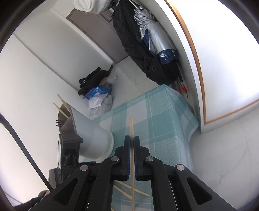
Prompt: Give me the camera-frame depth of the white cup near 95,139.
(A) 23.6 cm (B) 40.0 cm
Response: (A)

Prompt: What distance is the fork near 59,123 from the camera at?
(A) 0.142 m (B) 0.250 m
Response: (B)

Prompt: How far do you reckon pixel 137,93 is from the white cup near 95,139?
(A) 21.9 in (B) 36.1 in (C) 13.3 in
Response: (B)

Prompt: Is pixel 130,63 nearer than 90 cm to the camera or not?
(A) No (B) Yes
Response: (A)

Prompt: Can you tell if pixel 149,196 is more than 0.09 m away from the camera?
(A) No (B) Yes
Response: (B)

